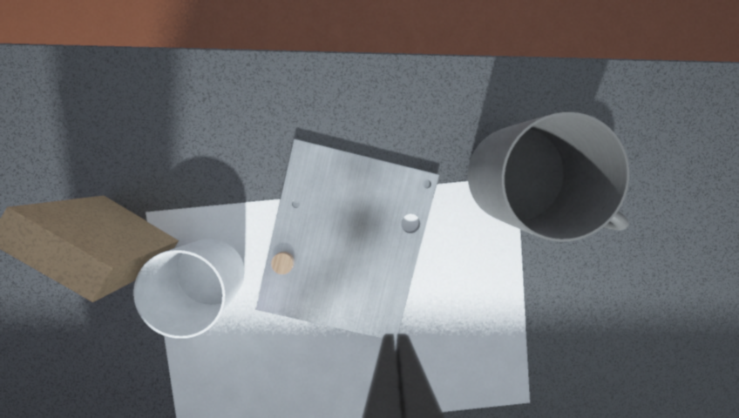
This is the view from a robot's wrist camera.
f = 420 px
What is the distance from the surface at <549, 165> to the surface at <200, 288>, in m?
0.355 meters
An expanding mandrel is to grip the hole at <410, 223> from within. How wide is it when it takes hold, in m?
0.018 meters
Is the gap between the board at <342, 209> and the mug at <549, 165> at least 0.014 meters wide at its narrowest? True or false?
true
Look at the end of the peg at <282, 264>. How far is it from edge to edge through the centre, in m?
0.020 meters
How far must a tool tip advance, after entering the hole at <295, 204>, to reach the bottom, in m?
0.004 meters
